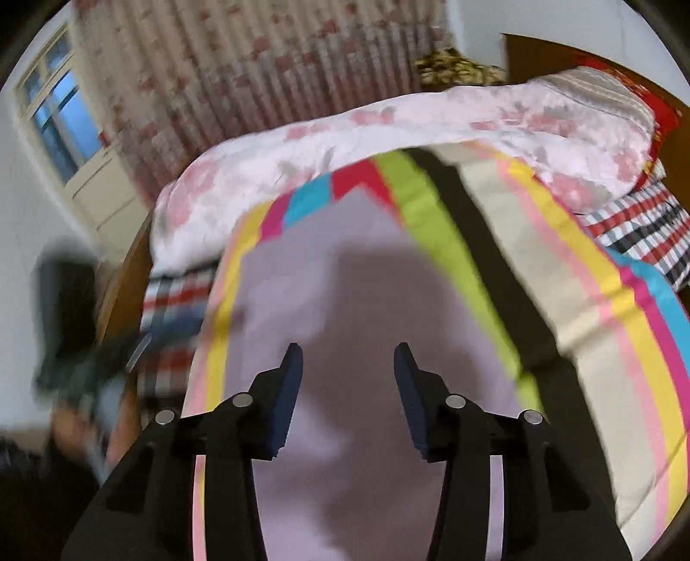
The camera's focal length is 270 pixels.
What depth would a depth sensor at the camera report for the point at (512, 438)? Use cm. Looks like 6.2 centimetres.
Give me the range from the camera to the point at (526, 318). Use cm. Somewhere near 18.5 centimetres.
Tell me the distance from the camera to the point at (340, 244). Use cm. Its depth is about 26.6 centimetres.
Give me the range from the camera to the point at (314, 279). Use cm. About 25.1 centimetres from the camera.
quick q: the point at (458, 174) farther from cam than the point at (335, 338)? Yes
Estimate the true distance between the point at (335, 338) and the point at (526, 318). Use cm. About 16.2 centimetres.
